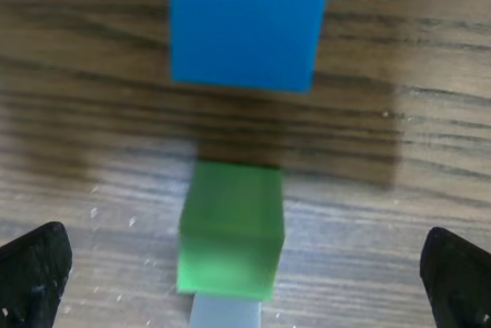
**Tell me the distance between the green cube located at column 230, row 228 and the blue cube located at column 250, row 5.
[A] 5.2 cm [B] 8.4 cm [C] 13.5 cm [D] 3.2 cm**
[A] 5.2 cm

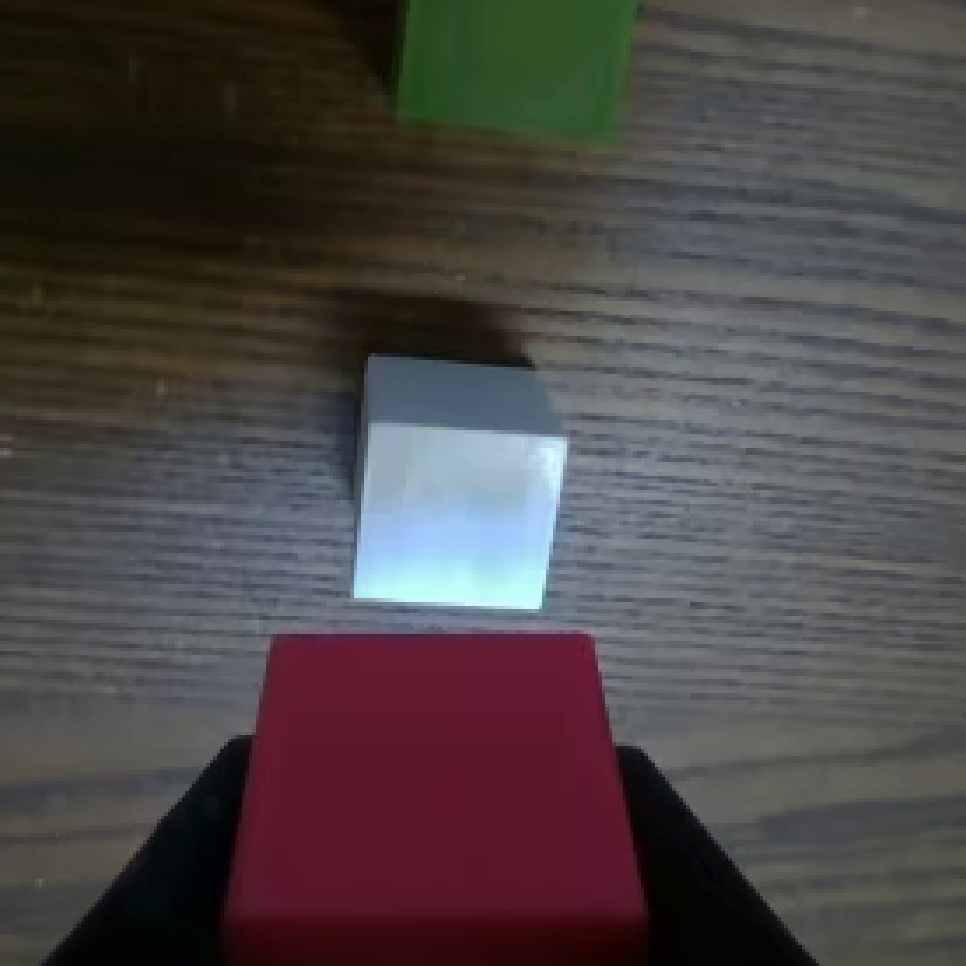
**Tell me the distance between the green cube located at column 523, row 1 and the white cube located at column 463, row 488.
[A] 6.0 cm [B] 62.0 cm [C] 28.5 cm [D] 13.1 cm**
[A] 6.0 cm

